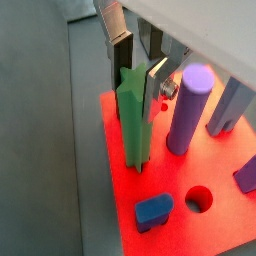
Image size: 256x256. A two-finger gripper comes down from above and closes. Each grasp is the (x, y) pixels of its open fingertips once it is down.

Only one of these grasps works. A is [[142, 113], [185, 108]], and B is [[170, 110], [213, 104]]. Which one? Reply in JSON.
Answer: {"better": "B", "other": "finger_hits_object"}

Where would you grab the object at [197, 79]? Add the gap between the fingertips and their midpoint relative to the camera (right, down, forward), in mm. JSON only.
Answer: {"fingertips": [[167, 93], [213, 114]], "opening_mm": 55, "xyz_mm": [79, -23, 189]}

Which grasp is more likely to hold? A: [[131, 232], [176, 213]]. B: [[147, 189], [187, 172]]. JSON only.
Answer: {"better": "A", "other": "slips"}

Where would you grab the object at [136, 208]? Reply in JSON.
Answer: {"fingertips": [[147, 195], [158, 238]]}

